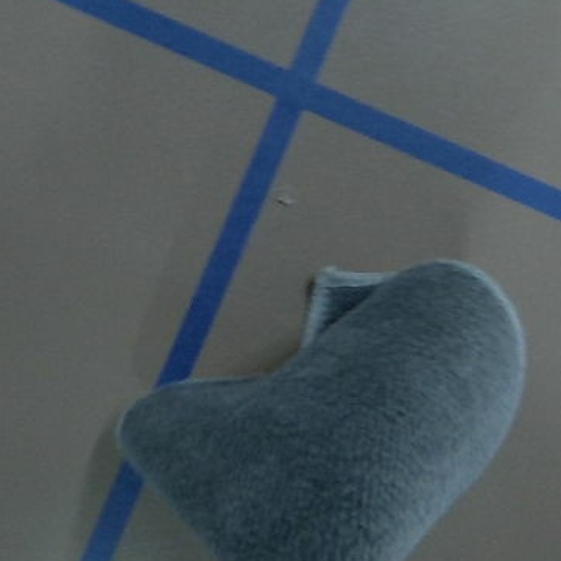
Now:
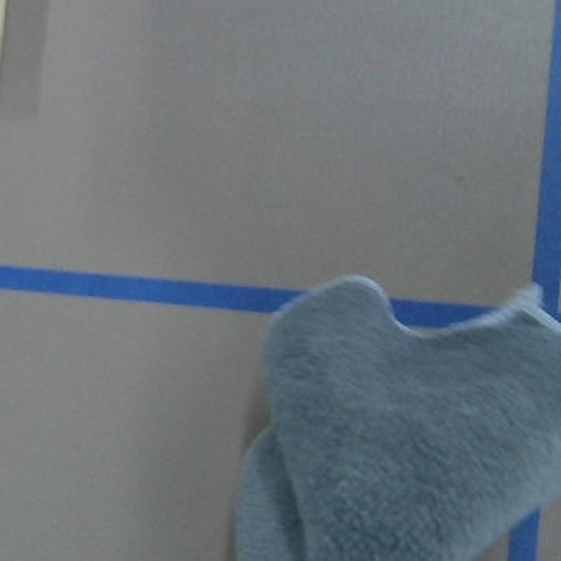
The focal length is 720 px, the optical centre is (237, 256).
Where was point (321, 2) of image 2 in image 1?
out of view
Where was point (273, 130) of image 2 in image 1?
out of view
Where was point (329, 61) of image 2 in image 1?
out of view
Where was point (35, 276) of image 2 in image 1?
out of view
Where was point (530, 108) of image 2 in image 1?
out of view
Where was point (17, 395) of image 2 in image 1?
out of view
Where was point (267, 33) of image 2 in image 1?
out of view
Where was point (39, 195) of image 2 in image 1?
out of view
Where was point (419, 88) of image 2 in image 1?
out of view
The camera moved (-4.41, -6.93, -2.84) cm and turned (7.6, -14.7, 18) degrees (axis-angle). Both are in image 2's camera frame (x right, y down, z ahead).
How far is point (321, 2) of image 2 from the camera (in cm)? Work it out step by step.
Same point in image 1: out of view, so can't triangulate
Estimated depth: about 29.3 cm
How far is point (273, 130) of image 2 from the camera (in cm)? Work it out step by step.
Same point in image 1: out of view, so can't triangulate
Estimated depth: about 29.7 cm
